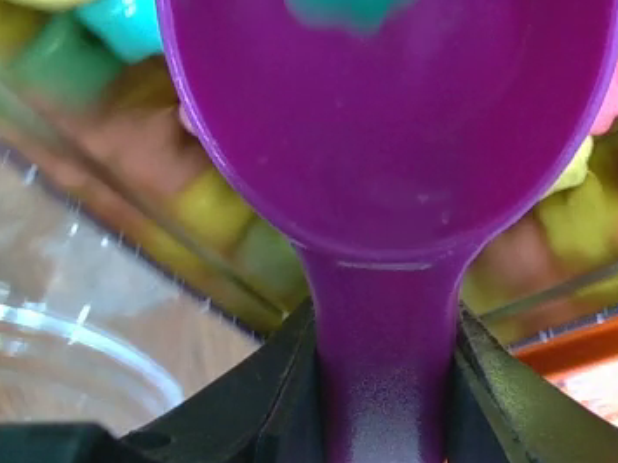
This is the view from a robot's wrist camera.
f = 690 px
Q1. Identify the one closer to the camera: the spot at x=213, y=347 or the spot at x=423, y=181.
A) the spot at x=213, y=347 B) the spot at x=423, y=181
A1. B

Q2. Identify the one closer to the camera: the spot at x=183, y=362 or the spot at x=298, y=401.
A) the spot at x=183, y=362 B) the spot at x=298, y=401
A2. B

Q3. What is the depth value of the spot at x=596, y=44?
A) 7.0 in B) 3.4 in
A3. B

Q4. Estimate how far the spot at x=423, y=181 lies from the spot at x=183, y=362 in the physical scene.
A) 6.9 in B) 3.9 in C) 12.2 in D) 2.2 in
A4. A

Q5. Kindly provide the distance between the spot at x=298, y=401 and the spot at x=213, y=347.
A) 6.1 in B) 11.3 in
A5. A

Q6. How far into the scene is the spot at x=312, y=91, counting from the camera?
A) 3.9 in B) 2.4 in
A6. A

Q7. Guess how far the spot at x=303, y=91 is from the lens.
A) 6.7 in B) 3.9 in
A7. B

